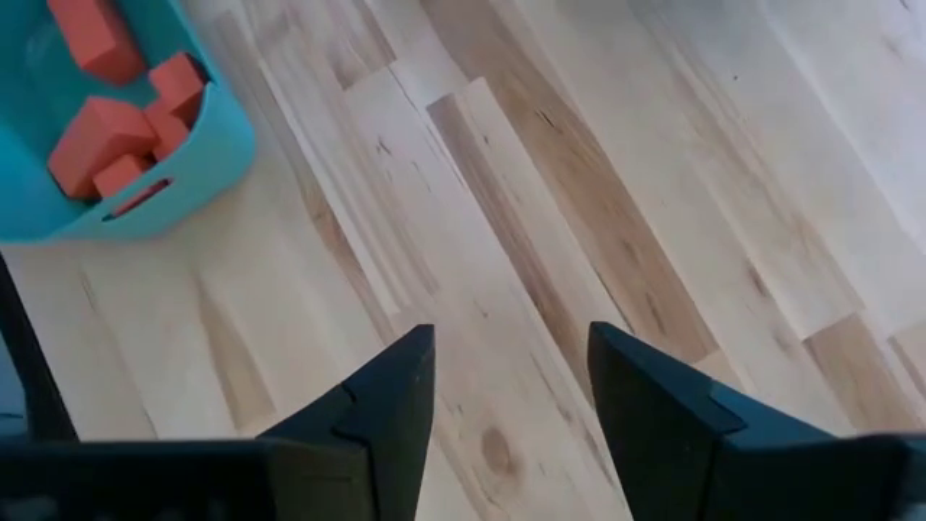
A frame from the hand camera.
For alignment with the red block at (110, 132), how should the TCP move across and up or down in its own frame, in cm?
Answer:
left by 23.4, up by 3.0
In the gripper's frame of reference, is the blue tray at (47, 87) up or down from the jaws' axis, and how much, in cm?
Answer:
up by 5.5
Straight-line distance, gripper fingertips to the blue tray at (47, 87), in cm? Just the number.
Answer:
41.4
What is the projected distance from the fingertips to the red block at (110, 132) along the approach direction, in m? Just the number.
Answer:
0.200
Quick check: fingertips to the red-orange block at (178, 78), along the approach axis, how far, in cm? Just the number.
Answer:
22.6
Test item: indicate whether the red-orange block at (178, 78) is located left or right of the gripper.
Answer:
left
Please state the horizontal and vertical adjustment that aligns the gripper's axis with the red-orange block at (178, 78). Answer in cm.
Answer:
left by 20.0, up by 6.1
